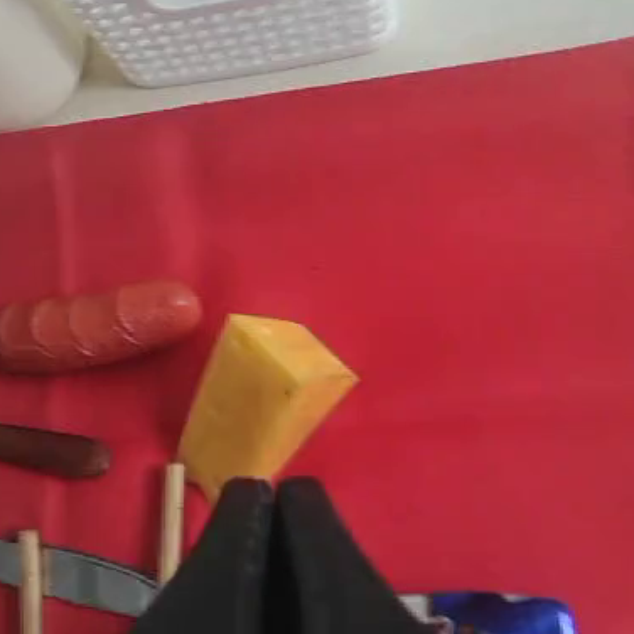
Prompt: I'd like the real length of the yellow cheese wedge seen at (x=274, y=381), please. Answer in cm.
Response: around 6.6 centimetres

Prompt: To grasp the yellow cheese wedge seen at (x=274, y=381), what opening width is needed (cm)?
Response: I'd estimate 4.1 centimetres.

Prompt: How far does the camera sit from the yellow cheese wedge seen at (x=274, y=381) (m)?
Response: It's about 0.267 metres away.

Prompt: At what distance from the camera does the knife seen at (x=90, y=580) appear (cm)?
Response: Its depth is about 29.7 centimetres.

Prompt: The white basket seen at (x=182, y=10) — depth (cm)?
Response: It's 32.3 centimetres away.

